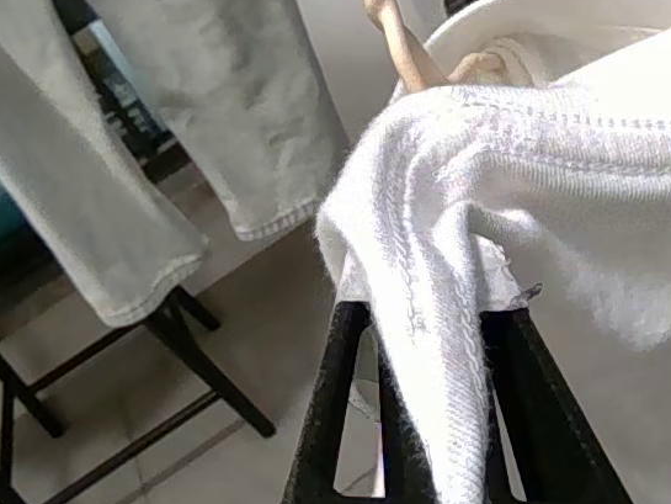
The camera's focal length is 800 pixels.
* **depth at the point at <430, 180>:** 12.4 centimeters.
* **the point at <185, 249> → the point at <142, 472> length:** 62.3 centimeters.
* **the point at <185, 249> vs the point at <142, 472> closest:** The point at <185, 249>.
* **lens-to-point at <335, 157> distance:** 107.5 centimeters.
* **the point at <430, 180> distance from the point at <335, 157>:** 95.8 centimeters.
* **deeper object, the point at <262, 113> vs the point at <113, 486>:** The point at <113, 486>.
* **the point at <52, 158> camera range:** 87.0 centimeters.
